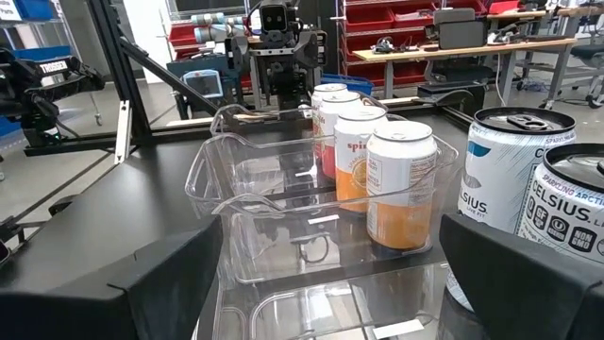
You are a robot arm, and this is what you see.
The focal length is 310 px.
Would moving the gripper 0.4 m in its pointing direction leave it still before the orange cans at <401, 184>? True or false? -> False.
How far away is the grey cans at <514, 161> from the hand's fingertips, in m? -> Approx. 0.140 m.
left or right for the orange cans at <401, 184> -> Right.
